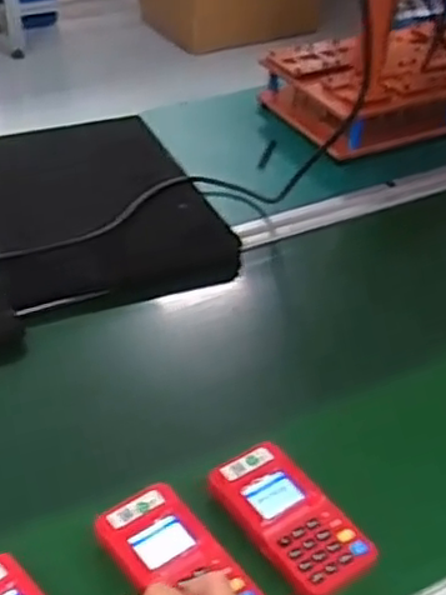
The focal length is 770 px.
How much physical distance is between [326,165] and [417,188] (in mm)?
112

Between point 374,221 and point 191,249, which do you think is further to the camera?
point 374,221

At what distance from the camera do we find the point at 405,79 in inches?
39.92

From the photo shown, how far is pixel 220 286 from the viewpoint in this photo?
0.784 meters

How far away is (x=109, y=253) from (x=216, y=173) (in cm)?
23.9

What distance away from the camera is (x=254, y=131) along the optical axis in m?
1.066

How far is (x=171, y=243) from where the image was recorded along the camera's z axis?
0.807m

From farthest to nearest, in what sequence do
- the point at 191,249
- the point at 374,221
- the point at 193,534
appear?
the point at 374,221, the point at 191,249, the point at 193,534

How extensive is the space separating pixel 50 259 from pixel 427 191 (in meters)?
0.457

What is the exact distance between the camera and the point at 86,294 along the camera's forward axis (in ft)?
2.386

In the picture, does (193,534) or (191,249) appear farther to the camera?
(191,249)

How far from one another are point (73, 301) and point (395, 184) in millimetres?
452

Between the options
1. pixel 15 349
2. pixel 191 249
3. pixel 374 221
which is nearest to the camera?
pixel 15 349

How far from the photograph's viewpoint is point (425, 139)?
3.467ft

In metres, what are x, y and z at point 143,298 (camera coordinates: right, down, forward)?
(-0.077, 0.002, 0.739)

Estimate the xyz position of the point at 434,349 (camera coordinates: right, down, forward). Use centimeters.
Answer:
(33.5, 8.6, 124.3)

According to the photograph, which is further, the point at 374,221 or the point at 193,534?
the point at 374,221

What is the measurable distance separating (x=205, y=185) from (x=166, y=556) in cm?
50.8

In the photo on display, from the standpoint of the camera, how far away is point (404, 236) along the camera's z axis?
4.085ft

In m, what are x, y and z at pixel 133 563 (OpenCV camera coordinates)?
(-0.061, 0.179, 0.499)

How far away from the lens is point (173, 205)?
881 millimetres

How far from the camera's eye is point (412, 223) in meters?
1.231

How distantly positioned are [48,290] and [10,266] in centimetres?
6.8
